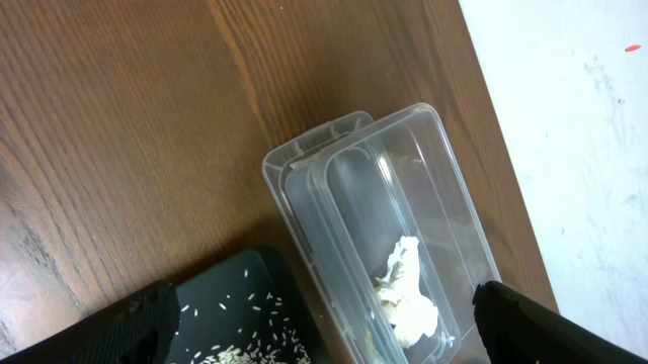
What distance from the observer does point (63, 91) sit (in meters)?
0.248

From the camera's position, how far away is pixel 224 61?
0.309m

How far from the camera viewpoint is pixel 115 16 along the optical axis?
26.7cm

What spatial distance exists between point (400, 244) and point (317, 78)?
20.8cm

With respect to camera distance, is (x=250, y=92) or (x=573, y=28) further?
(x=573, y=28)

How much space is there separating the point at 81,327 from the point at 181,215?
23.1cm

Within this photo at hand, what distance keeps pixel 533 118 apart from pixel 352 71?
277 millimetres

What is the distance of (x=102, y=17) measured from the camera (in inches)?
10.35

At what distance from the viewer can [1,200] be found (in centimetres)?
22.8

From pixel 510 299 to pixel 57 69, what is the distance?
321mm

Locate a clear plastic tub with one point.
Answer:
[303,177]

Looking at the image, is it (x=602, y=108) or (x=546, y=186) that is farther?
(x=546, y=186)

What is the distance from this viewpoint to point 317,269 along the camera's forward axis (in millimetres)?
336

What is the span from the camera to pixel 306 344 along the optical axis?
0.328 meters

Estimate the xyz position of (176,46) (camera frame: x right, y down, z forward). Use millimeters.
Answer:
(-133, -122, 289)

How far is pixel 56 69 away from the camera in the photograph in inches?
9.70

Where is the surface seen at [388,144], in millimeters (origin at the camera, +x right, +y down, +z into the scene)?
(66, -42, 351)

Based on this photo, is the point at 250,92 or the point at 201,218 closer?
the point at 201,218
